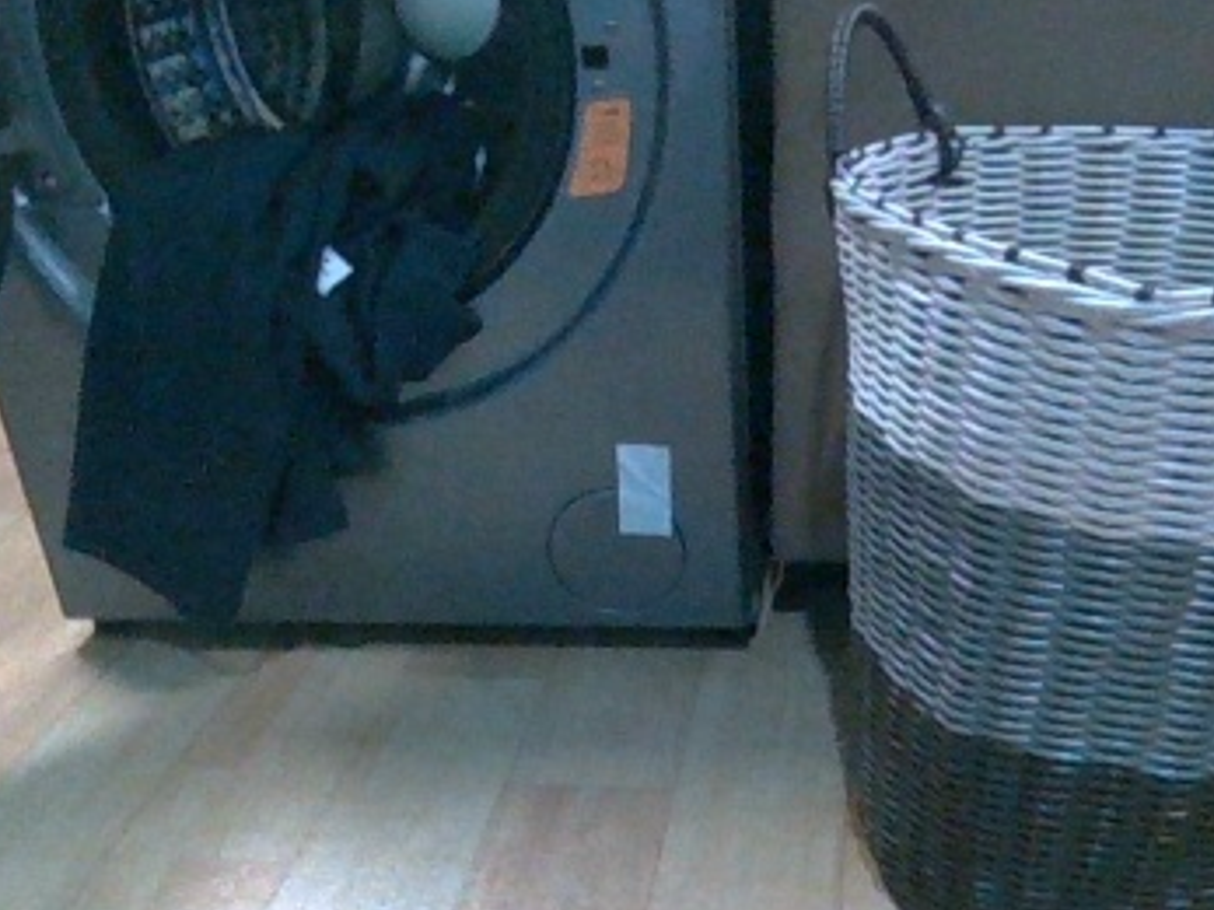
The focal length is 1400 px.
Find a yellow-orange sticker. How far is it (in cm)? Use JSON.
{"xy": [603, 166], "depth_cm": 95.4}
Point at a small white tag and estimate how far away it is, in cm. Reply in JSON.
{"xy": [634, 477], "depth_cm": 107.8}
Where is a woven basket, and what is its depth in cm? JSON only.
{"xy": [1138, 551], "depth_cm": 67.5}
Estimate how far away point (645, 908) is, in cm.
89.2
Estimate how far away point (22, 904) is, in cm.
91.0
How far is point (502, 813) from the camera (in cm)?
97.8
